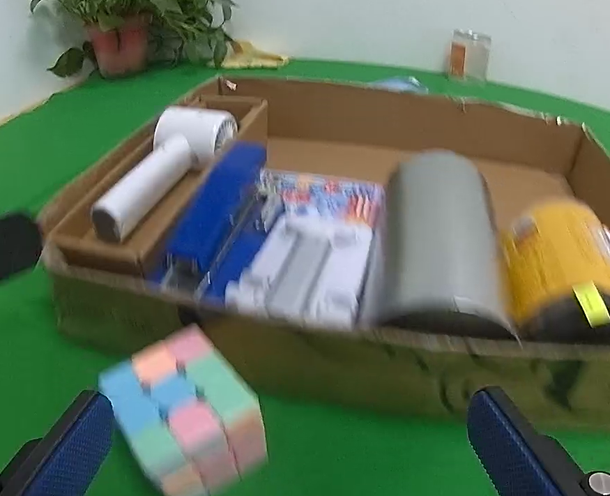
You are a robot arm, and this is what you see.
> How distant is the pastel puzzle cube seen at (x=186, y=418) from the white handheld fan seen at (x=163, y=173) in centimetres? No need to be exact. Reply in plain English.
The vector from the white handheld fan seen at (x=163, y=173) to the pastel puzzle cube seen at (x=186, y=418) has a length of 18 centimetres.
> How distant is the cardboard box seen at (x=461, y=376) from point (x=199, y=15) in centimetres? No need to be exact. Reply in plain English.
The vector from point (x=199, y=15) to the cardboard box seen at (x=461, y=376) has a length of 86 centimetres.
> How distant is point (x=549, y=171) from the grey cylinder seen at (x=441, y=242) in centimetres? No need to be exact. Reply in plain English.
The vector from the grey cylinder seen at (x=441, y=242) to point (x=549, y=171) has a length of 31 centimetres.
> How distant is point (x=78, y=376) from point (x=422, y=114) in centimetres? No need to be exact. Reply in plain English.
The vector from point (x=422, y=114) to point (x=78, y=376) has a length of 40 centimetres.
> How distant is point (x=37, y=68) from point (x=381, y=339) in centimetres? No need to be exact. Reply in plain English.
The vector from point (x=381, y=339) to point (x=37, y=68) has a length of 90 centimetres.
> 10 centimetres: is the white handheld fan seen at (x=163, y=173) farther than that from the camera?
yes
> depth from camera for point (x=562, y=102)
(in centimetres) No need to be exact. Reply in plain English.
Along the camera's viewing axis, point (x=562, y=102) is 73 centimetres out.
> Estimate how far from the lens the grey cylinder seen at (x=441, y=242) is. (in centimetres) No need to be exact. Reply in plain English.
Looking through the camera, the grey cylinder seen at (x=441, y=242) is about 20 centimetres away.
